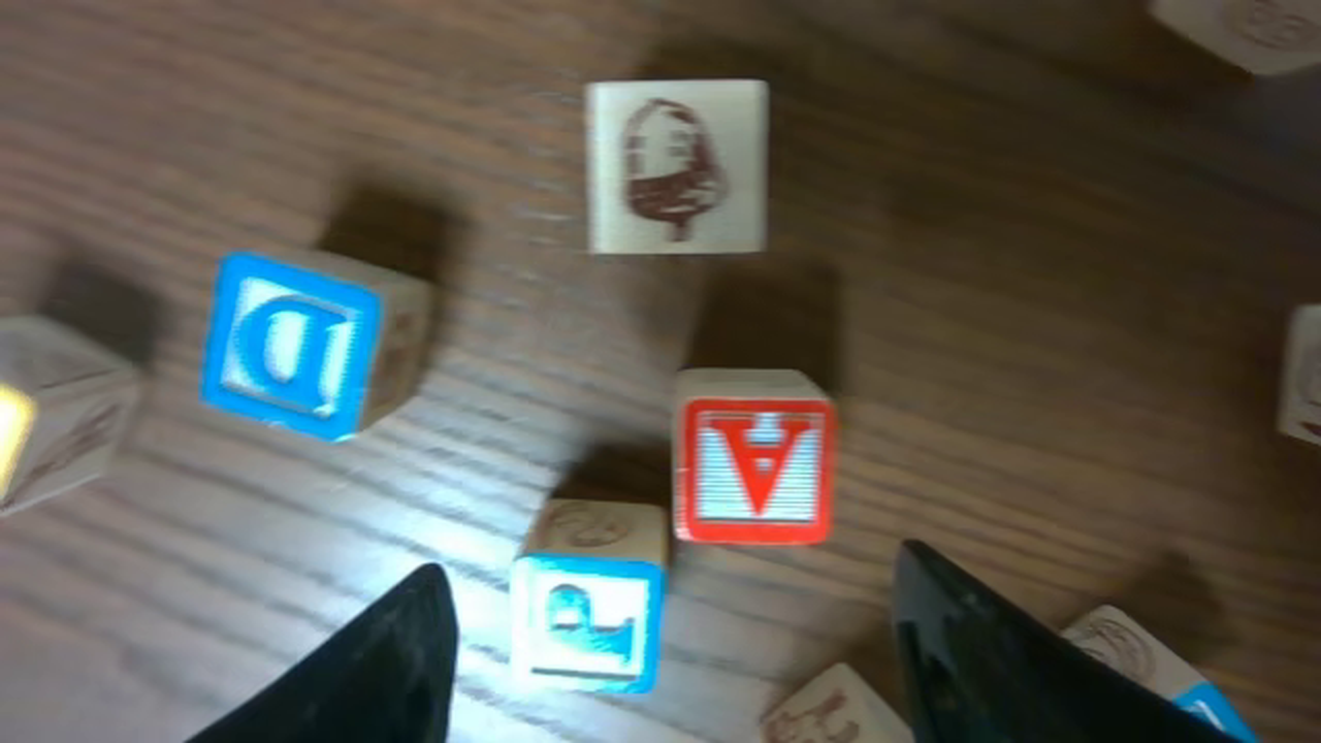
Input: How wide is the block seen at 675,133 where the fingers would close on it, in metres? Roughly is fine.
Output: The breadth of the block seen at 675,133 is about 0.03 metres.
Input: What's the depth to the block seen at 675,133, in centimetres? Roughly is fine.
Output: Seen from the camera, the block seen at 675,133 lies at a depth of 12 centimetres.
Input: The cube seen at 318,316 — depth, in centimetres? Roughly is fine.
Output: The cube seen at 318,316 is at a depth of 12 centimetres.
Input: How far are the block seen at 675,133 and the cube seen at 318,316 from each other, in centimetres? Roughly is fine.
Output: Measured in 3D, the distance from the block seen at 675,133 to the cube seen at 318,316 is 7 centimetres.
